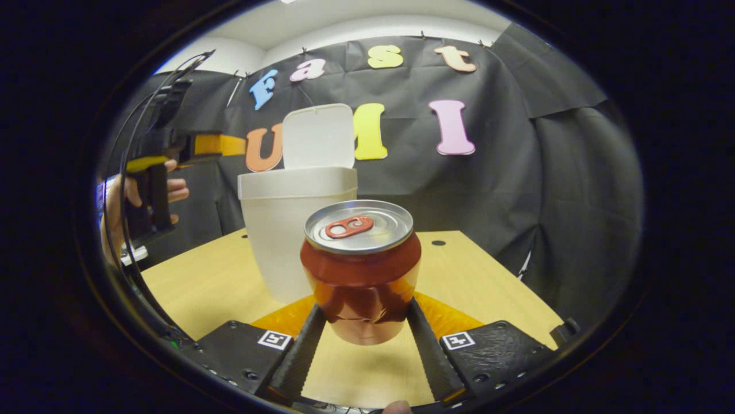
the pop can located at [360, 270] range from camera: 7.5 centimeters
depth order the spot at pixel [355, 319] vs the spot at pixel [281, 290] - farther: The spot at pixel [281, 290]
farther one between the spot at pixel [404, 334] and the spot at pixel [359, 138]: The spot at pixel [359, 138]
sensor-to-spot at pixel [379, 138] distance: 71.7 centimeters
